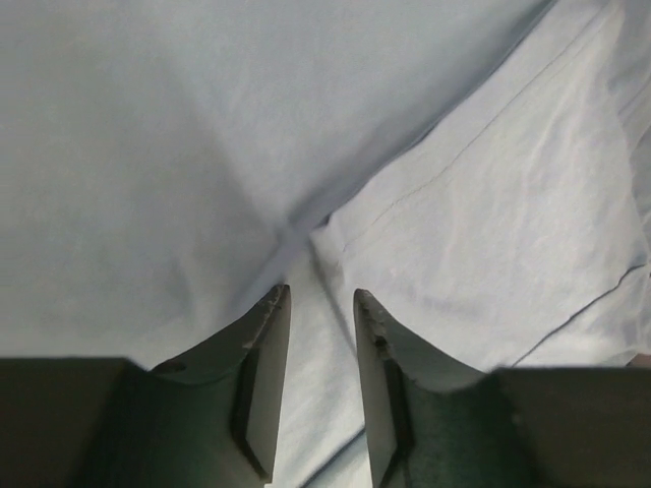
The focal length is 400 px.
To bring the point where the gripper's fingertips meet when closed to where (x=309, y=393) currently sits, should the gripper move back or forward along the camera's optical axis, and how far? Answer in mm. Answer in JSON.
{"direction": "forward", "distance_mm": 29}

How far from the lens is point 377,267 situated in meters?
0.18

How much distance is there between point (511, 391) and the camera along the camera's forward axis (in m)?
0.03

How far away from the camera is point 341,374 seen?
0.18 m

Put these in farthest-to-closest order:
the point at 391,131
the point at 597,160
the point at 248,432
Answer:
the point at 597,160 > the point at 391,131 > the point at 248,432

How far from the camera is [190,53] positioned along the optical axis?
0.12 metres

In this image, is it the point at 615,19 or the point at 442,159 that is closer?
the point at 442,159

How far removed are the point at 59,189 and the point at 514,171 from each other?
193mm

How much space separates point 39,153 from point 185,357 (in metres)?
0.08

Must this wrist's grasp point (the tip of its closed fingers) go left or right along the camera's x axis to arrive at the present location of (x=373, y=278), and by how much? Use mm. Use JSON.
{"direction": "right", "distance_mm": 23}

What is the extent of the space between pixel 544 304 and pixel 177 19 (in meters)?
0.25

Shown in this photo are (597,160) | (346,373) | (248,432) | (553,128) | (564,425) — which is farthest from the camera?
(597,160)

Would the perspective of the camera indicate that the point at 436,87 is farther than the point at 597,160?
No

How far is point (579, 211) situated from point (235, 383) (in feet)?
0.81

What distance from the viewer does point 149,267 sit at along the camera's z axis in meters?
0.13

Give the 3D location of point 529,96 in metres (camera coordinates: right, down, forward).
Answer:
(0.100, -0.075, 0.194)

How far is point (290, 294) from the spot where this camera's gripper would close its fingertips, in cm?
1.7

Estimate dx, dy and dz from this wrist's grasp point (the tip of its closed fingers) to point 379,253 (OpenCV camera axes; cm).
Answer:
(2.5, -1.7, 2.5)

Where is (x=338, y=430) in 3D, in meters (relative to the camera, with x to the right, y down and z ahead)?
(0.005, 0.089, 0.193)

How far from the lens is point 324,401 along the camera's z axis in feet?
0.60

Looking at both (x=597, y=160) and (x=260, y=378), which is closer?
(x=260, y=378)

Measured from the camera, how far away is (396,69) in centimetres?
15.6

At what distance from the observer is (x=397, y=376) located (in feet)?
0.23

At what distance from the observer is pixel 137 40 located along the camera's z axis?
114 mm

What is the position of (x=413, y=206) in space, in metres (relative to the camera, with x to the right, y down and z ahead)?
(0.039, -0.018, 0.177)

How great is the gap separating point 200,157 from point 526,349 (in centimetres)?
22.8

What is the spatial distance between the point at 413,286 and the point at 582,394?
0.513ft
